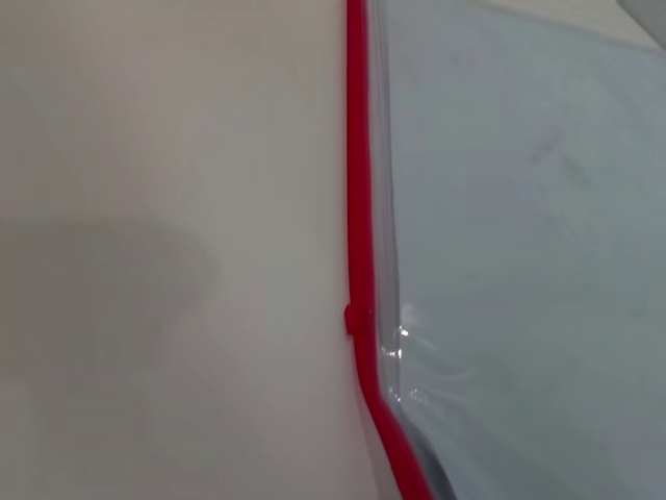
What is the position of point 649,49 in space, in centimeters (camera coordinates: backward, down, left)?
(-41.5, -13.2, -20.2)

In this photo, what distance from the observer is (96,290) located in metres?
0.224

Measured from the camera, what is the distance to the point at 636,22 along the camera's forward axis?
0.426 meters

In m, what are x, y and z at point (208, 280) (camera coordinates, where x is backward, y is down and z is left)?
(-0.237, 0.011, 0.050)

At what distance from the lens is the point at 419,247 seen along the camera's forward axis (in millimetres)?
285

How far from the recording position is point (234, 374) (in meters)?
0.225

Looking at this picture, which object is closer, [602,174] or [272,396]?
[272,396]

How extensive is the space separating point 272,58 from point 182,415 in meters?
0.173

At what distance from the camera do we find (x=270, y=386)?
0.745ft

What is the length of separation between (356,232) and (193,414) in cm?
10.3

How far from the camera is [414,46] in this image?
1.131 ft

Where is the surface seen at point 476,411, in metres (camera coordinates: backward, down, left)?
(-0.262, 0.067, -0.056)

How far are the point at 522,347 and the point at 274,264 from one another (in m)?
0.119

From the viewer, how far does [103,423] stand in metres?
0.205

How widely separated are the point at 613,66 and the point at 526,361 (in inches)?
8.59

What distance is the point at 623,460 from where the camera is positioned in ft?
0.915

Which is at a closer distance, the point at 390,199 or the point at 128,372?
the point at 128,372

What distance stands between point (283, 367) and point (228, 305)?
0.031 m

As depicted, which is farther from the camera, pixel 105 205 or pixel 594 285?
pixel 594 285

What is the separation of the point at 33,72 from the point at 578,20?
12.68 inches

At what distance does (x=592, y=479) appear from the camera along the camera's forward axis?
0.886 feet
